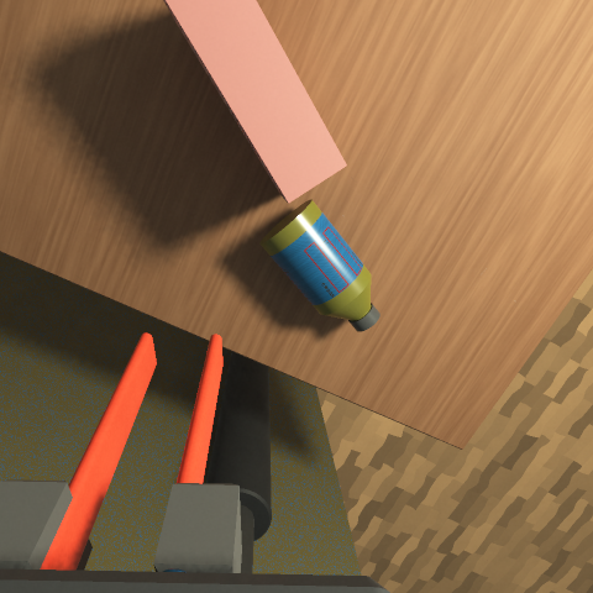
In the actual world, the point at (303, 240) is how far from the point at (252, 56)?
14.8 cm

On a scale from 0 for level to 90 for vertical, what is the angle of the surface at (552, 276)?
0 degrees

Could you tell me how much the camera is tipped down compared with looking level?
73 degrees

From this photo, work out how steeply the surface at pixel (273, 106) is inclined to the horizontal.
0 degrees

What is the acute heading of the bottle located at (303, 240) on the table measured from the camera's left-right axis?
51 degrees

